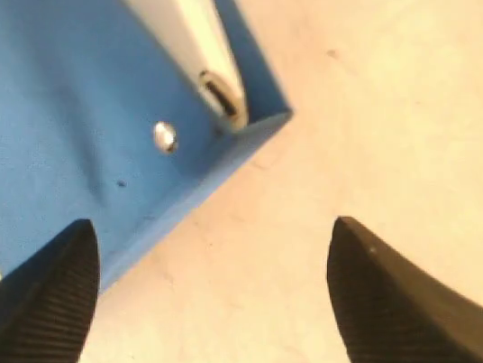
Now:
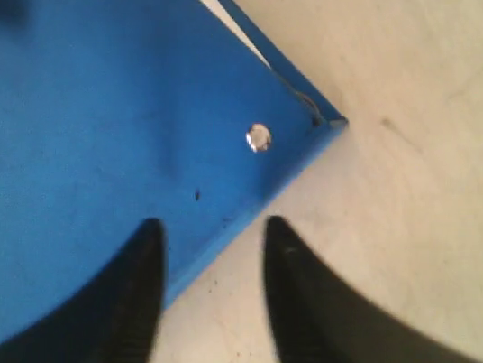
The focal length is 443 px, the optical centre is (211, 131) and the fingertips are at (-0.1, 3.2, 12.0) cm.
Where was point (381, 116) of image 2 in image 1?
[329, 48]
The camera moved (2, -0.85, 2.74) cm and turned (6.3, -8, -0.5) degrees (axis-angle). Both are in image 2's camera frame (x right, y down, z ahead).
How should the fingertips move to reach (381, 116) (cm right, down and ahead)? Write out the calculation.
Same point in image 1: (329, 48)
Lens distortion: small
Without the rotation = (329, 48) rotated by (-6.3, 8, 0.5) degrees = (397, 96)
Parallax in y = 96 - 116 = -20 px
Pixels from centre = 96 - 131 = -35 px
Depth = (focal length · move down - pixels from centre · move ahead) / parallax = (443 · (-0.85) - (-35) · 2.74) / (-20) = (-376.55 - (-95.9)) / (-20) = -280.65 / (-20) = 14.0 cm
Right of the camera = (x - centre x) · depth / focal length = (381 - 211) · 14.0 / 443 = 5.4 cm
Down from the camera = (y - centre y) · depth / focal length = (116 - 131) · 14.0 / 443 = -0.5 cm
From the fingertips = (right, down, depth) - fingertips = (5.4, -0.5, 14.0) - (-0.1, 3.2, 12.0) = (5.5, -3.7, 2.0) cm
Would closing now pinch that exact spot? no
